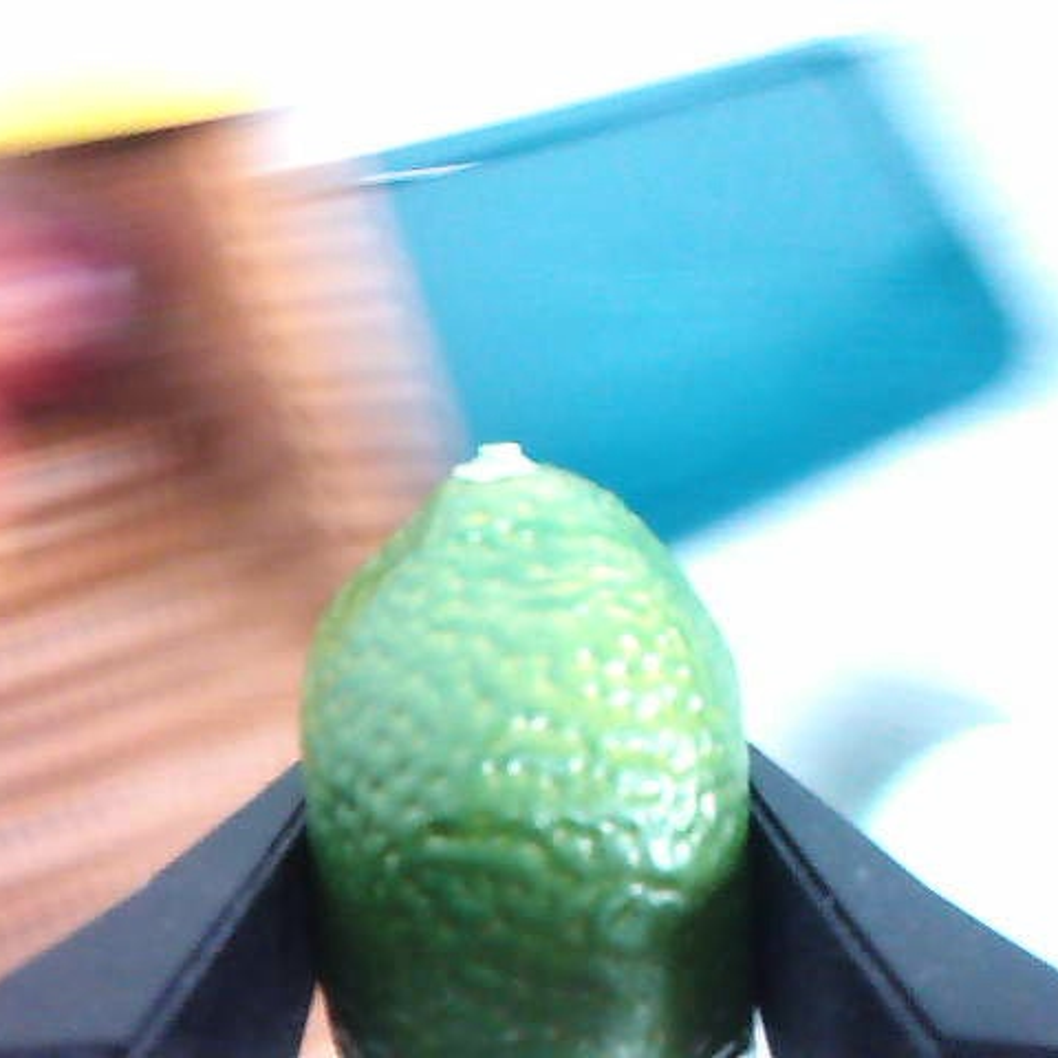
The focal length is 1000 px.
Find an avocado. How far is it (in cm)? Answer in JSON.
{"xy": [530, 752], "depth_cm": 8.6}
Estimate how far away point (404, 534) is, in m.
0.109
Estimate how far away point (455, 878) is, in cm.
8.5
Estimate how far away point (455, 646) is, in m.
0.092
